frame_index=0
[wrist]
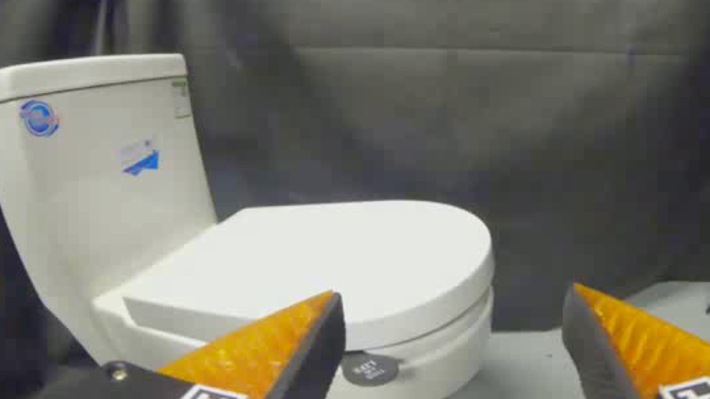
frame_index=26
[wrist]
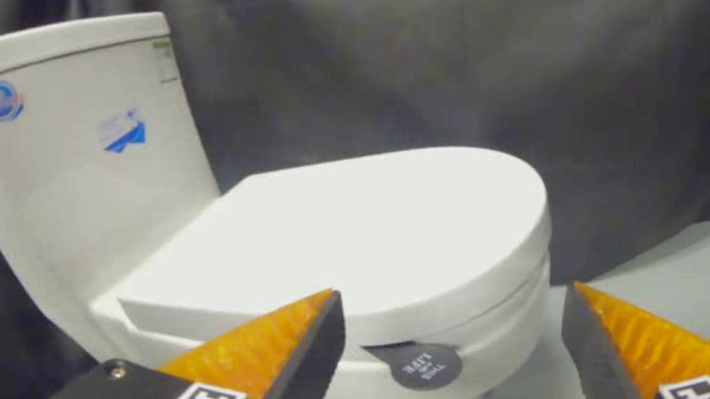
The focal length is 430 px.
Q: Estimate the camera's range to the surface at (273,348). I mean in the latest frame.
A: Approx. 4.8 inches.
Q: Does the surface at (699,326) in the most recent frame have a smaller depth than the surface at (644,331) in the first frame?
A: No.
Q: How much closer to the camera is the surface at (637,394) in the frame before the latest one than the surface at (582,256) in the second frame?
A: 27.9 inches.
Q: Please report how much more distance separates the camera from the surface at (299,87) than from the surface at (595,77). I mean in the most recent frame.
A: Approx. 6.9 inches.
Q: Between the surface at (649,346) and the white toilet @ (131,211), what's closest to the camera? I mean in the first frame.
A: The surface at (649,346).
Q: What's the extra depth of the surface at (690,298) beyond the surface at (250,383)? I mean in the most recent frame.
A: Approx. 20.4 inches.
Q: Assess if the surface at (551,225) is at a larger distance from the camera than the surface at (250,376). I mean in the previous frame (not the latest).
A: Yes.
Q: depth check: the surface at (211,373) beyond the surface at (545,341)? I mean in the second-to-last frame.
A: No.
